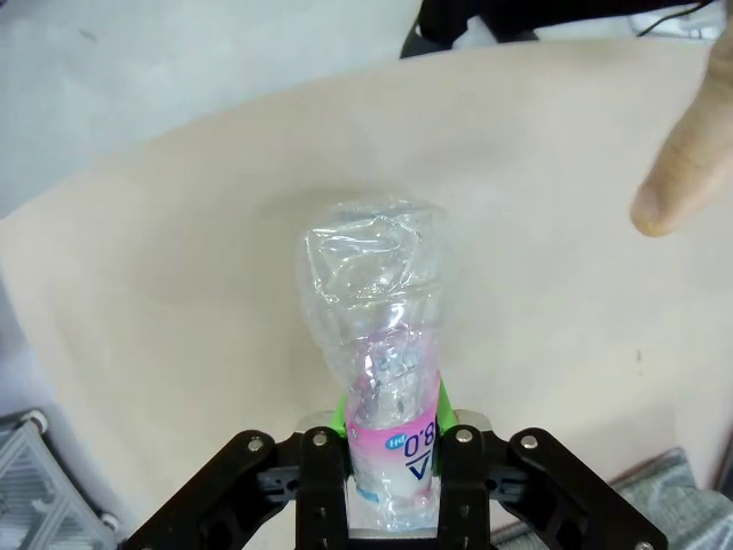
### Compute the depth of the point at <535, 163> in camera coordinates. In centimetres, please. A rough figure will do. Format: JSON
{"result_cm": 16}

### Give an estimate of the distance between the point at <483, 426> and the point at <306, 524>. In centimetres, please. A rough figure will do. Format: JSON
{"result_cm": 6}

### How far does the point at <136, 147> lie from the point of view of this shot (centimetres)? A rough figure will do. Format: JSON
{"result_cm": 14}

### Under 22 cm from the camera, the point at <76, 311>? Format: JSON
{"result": true}

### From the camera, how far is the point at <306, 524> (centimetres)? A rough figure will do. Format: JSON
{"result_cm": 8}

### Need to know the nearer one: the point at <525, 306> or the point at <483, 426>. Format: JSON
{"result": "point at <483, 426>"}

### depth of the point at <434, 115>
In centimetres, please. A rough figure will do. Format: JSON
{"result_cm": 15}

